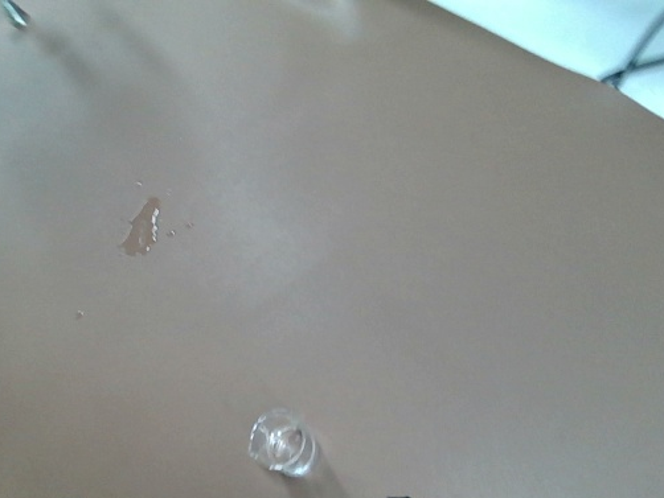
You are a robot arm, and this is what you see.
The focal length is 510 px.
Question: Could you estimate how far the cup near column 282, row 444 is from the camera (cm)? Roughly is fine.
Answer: Roughly 48 cm from the viewpoint.

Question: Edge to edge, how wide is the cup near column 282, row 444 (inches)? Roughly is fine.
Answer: About 3 in, judging by the image.

